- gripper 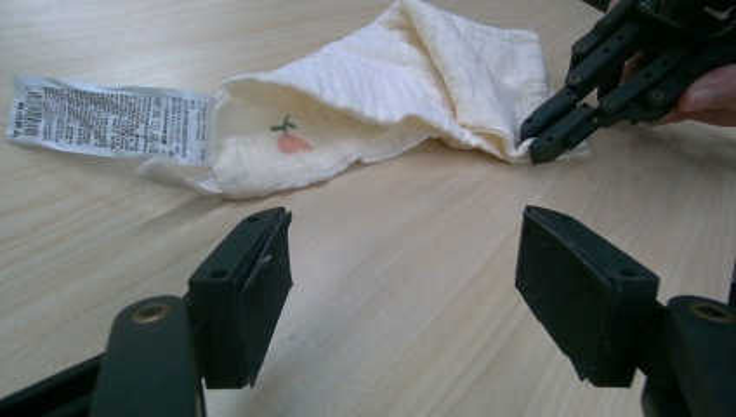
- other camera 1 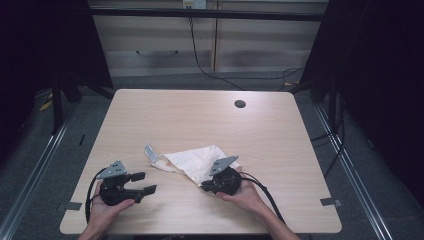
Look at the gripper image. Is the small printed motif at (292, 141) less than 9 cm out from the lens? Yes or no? no
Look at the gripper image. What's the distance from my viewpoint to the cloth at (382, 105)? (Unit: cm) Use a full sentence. Relative to the camera, the cloth at (382, 105) sits at a depth of 21.8 cm.
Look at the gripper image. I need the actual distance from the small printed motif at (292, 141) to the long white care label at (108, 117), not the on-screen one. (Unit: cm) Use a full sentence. From the small printed motif at (292, 141) to the long white care label at (108, 117) it is 8.5 cm.
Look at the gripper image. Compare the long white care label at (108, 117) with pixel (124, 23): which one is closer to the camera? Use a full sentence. Of the long white care label at (108, 117) and pixel (124, 23), the camera is closer to the long white care label at (108, 117).
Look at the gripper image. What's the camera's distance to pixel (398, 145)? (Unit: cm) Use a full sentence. Measured from the camera, pixel (398, 145) is 22.0 cm away.
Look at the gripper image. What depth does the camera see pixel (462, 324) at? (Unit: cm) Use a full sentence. The camera depth at pixel (462, 324) is 16.1 cm.
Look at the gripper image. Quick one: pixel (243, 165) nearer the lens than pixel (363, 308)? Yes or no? no
